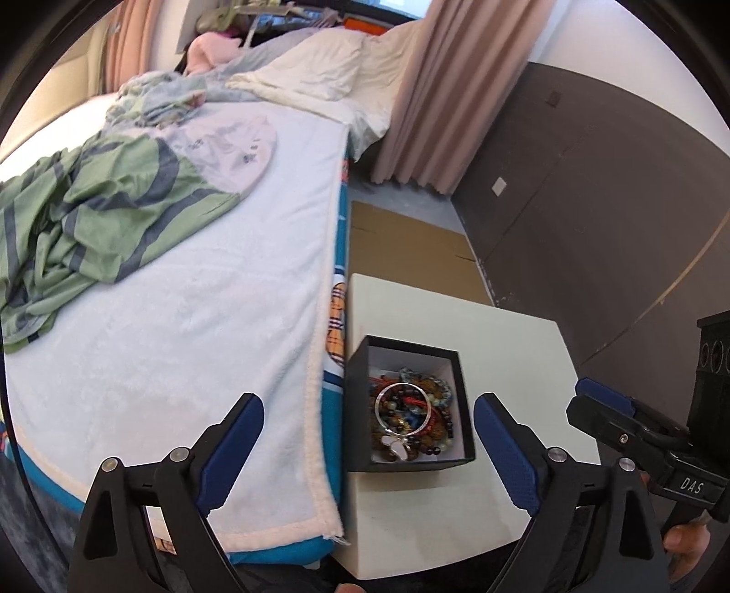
depth of the black jewelry box at [450, 361]
Maybe 27.9 cm.
what's the gap in depth from the bed at [205, 297] to the dark wall at [593, 205]
Approximately 42.4 cm.
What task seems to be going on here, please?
Someone seems to be using hand-held grippers to pick up or sort jewelry in a box beside the bed.
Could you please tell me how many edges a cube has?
A cube has twelve edges.
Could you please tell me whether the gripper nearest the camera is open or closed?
The gripper is open, with a wide gap between its blue-padded jaws.
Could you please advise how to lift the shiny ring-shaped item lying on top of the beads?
Grip its rim gently
